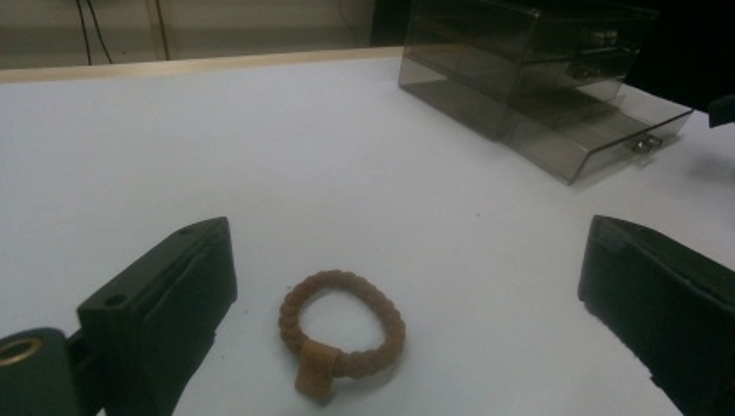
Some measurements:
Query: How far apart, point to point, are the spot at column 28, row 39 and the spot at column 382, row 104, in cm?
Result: 126.4
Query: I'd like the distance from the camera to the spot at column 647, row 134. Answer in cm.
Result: 33.5
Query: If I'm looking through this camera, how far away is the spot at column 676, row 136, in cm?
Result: 41.4
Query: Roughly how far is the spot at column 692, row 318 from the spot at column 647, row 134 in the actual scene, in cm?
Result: 34.7
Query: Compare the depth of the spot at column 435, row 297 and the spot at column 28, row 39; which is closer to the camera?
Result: spot at column 435, row 297
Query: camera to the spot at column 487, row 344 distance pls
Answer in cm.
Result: 16.6
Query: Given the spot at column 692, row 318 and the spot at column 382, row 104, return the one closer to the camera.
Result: spot at column 692, row 318
